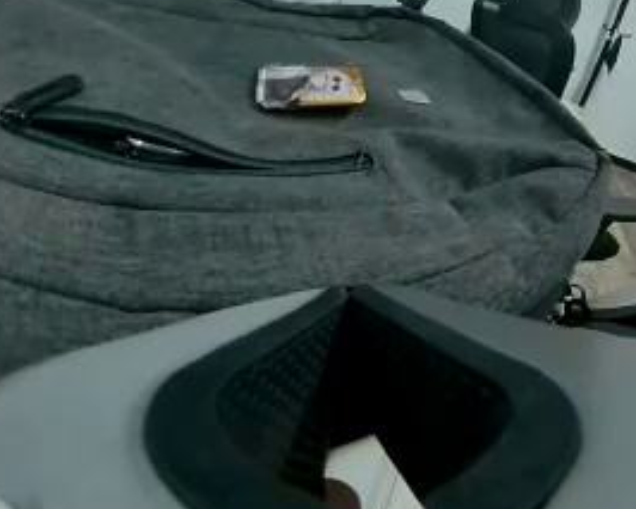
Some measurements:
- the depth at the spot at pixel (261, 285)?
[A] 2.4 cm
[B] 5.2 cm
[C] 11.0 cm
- [C]
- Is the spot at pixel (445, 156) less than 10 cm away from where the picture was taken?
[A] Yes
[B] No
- [B]
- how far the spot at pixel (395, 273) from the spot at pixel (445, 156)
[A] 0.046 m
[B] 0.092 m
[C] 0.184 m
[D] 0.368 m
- [B]
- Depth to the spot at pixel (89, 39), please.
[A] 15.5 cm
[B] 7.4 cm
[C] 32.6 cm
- [A]
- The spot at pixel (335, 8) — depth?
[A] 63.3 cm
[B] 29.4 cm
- [B]
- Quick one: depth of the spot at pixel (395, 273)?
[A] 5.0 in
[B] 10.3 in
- [A]
